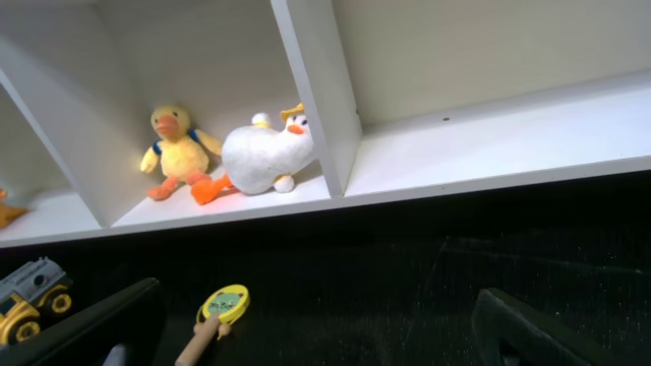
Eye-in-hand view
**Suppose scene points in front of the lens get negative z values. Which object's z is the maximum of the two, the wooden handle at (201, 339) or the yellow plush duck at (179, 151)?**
The wooden handle

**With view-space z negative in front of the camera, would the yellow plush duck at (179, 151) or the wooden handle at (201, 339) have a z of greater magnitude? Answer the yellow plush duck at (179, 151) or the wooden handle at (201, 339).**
The yellow plush duck

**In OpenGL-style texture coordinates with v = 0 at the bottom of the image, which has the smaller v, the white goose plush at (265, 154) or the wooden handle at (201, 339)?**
The wooden handle

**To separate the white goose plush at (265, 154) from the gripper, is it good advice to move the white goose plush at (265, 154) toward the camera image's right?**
No

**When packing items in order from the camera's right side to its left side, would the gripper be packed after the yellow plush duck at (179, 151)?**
No

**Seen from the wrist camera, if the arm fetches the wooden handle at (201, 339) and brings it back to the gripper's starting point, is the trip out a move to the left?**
Yes

